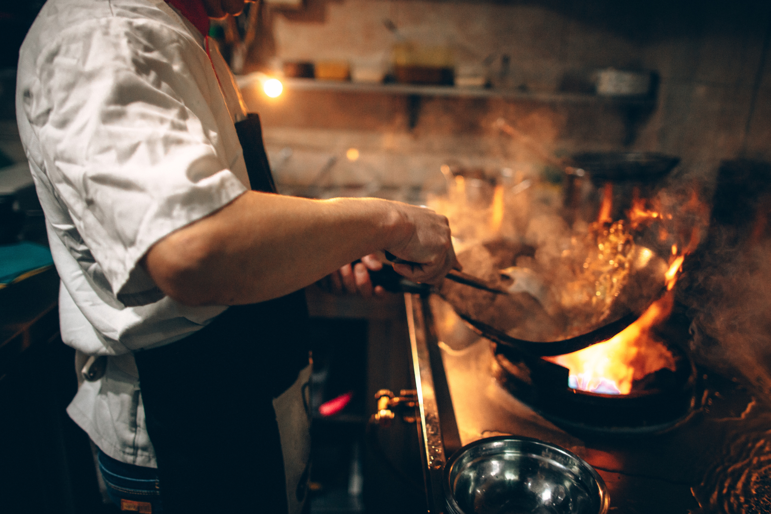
measured depth of the brass stove fitting (cm) = 75
the metal shelf at column 457, row 92 / the brass stove fitting at column 394, row 405 distance (cm) = 107
deeper of the metal shelf and the gas burner at column 599, row 408 = metal shelf
point column 767, row 221 depth from viewpoint (cm) = 83
greater camera distance (point column 547, row 409, point column 605, row 122) = point column 605, row 122
point column 431, row 1 camera depth (cm) = 162
